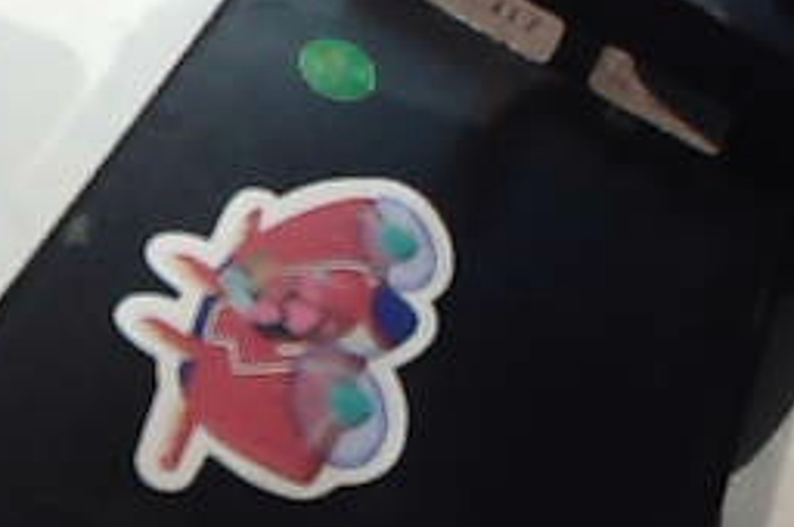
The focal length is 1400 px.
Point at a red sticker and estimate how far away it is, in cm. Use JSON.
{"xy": [286, 336], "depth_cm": 15.2}
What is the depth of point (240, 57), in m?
0.173
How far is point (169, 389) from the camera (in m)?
0.145
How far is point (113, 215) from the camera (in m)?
0.156
